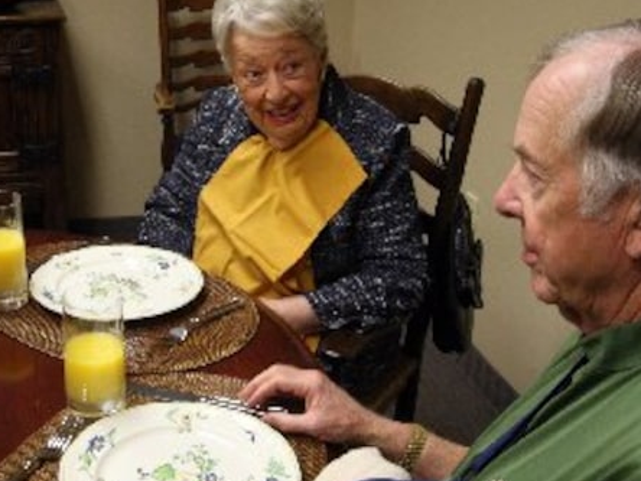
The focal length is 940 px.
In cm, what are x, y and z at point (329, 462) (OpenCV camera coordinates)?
(1, 29, 125)

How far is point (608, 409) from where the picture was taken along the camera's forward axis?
3.09 feet

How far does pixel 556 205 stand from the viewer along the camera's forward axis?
1.01 metres

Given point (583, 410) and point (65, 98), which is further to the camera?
point (65, 98)

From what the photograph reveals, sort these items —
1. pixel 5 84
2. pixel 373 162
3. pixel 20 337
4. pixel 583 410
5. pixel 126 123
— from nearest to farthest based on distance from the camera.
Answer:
1. pixel 583 410
2. pixel 20 337
3. pixel 373 162
4. pixel 5 84
5. pixel 126 123

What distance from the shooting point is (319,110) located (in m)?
1.97

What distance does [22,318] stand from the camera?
4.91ft

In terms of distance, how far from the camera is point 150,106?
3868 millimetres

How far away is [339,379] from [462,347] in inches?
15.2

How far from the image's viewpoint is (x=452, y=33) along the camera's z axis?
3.13 metres

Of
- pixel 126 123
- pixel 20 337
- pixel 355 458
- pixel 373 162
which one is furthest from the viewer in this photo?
pixel 126 123

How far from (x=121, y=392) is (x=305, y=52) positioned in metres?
0.86

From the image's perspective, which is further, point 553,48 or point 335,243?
point 335,243

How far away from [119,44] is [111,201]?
67 centimetres

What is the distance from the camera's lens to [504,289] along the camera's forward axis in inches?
115

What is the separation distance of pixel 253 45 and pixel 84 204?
230cm

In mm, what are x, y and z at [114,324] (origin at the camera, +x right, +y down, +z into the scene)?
(-290, 118, 1305)

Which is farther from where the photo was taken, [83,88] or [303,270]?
[83,88]

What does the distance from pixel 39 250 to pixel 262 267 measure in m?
0.46

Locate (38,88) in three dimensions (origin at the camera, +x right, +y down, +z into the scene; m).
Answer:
(-1.00, -0.54, 3.28)

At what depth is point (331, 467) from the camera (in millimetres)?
1165

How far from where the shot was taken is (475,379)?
3094 mm

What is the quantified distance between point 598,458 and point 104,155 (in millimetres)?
3264
